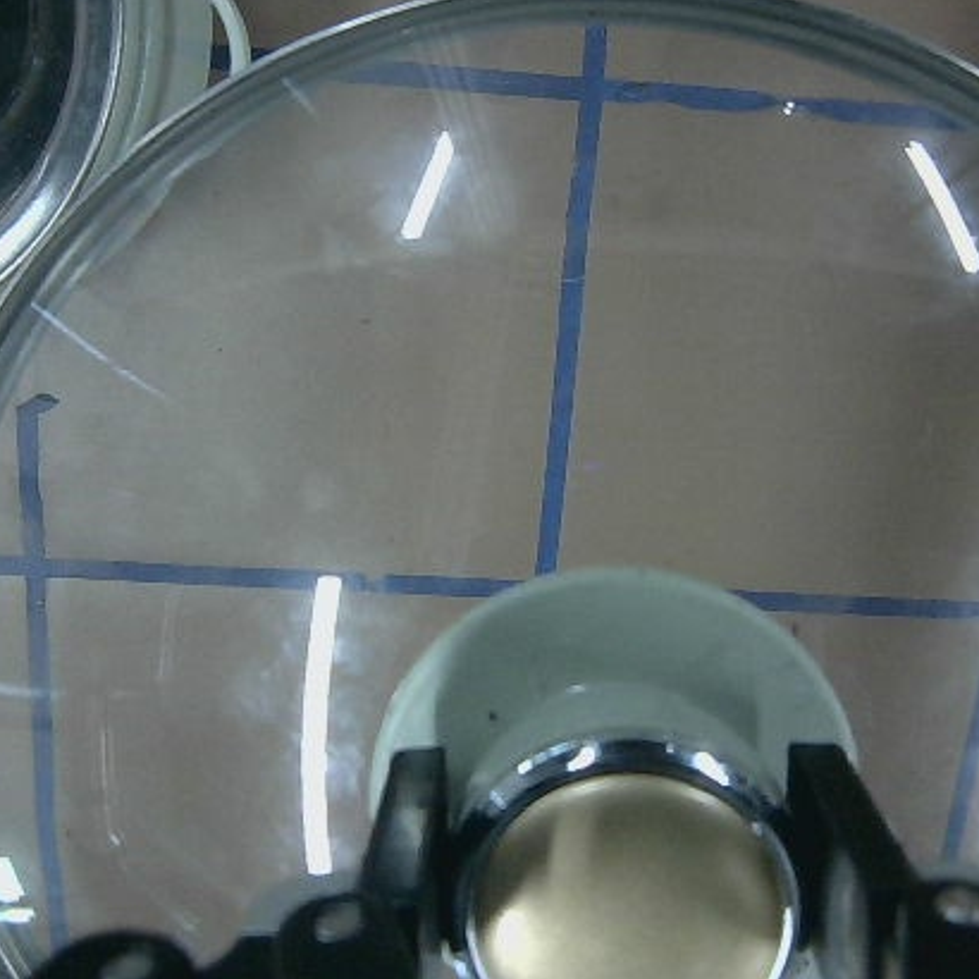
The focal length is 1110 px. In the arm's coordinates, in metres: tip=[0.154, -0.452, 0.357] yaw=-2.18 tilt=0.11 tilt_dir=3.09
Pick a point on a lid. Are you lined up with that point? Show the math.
Lid: pixel (524, 282)
Going straight down, the gripper lands at: (614, 808)
Error right in the image ≈ 0.006 m (as if seen from straight overhead; perspective puts the point's pixel left of the landing spot)
Error up in the image ≈ 0.042 m
Image right, in the arm's axes = (cos(yaw), sin(yaw)) = (cos(-2.18), sin(-2.18)) = (-0.572, -0.820)
Image up, in the arm's axes = (-sin(yaw), cos(yaw)) = (0.820, -0.572)
Move = error right × image right + error up × image up = 0.006 × (-0.572, -0.820) + 0.042 × (0.820, -0.572) = (0.031, -0.029) m
New position = tip + move = (0.154, -0.452) + (0.031, -0.029) = (0.185, -0.481) m
Length of the move = √(0.031² + (-0.029)²) = 0.042 m
Lined up (within 0.02 m)? 0.042 ≥ 0.02, so no
